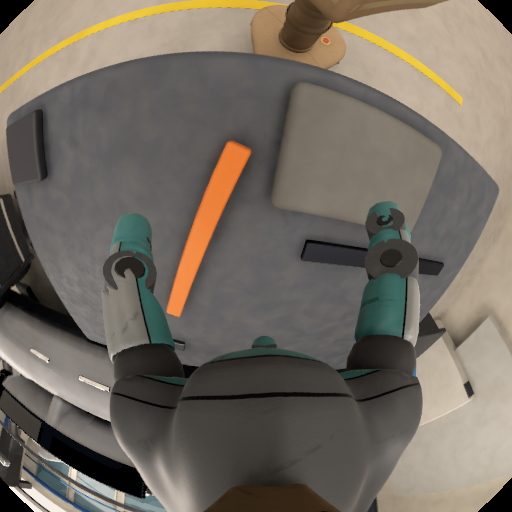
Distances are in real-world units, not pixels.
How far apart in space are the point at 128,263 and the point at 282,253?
260 millimetres

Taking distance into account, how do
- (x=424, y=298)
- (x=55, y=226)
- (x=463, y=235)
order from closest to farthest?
(x=55, y=226) → (x=463, y=235) → (x=424, y=298)

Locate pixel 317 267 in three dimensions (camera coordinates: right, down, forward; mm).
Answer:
(103, 19, 331)

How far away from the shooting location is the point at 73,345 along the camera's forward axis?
3.572ft

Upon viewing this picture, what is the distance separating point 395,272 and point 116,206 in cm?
33.9

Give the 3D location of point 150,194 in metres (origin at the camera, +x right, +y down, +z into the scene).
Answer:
(-0.148, -0.086, 0.250)

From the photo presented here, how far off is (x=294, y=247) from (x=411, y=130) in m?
0.24

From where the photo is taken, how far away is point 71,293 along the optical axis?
14.97 inches

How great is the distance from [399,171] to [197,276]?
349 millimetres

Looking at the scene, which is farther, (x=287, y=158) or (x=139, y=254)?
(x=287, y=158)

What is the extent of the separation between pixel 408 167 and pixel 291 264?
0.23 metres

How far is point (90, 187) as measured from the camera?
0.764ft

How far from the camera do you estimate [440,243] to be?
302mm

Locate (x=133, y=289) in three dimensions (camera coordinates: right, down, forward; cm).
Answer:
(-4.4, 1.2, 6.3)

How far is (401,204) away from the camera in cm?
23.1

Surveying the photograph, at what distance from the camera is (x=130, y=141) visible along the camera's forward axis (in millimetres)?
203

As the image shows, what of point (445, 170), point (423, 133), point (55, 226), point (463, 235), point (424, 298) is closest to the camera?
point (423, 133)

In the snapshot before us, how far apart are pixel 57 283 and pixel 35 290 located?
3654 millimetres

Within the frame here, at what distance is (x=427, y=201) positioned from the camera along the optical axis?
9.93 inches

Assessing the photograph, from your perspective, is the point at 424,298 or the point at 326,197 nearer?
the point at 326,197

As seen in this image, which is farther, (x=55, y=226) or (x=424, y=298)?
(x=424, y=298)

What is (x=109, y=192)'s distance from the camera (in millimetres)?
242

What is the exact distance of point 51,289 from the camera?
191.7 cm
